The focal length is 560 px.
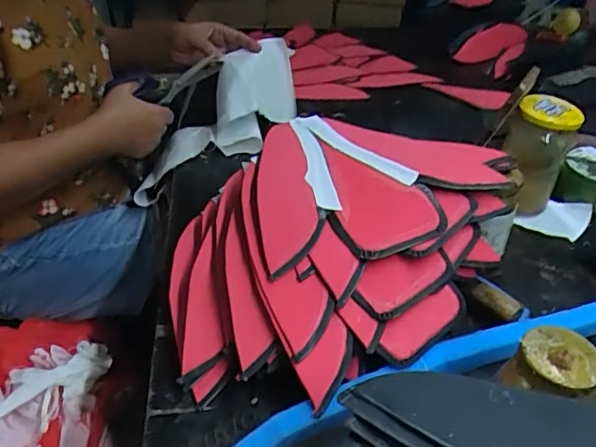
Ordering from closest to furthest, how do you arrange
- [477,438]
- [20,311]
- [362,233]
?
[477,438]
[362,233]
[20,311]

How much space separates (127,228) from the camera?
812 mm

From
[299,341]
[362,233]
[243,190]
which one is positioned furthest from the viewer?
[243,190]

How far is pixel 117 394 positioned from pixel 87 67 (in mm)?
469

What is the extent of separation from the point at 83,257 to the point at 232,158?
246 millimetres

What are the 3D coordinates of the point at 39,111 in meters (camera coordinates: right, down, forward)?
(-0.335, -0.144, 0.728)

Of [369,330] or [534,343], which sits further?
[369,330]

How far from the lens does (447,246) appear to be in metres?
0.491

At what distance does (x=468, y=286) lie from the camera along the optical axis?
524mm

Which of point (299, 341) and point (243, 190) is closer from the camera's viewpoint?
point (299, 341)

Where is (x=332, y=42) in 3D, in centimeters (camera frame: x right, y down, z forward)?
(7.0, -36.9, 114.7)

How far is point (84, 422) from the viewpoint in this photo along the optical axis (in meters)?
0.643

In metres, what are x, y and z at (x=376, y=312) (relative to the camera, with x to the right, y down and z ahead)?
(0.065, 0.073, 0.459)

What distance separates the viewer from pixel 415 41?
43.74 inches

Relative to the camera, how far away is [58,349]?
0.726 meters

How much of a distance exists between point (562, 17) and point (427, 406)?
1038mm

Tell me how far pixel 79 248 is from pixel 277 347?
43.0 centimetres

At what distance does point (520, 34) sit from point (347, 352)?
886mm

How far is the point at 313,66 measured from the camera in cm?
106.2

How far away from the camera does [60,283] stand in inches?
30.22

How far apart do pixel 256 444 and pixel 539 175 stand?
446 mm

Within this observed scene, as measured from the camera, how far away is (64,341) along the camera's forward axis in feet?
2.453

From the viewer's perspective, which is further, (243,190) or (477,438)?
(243,190)
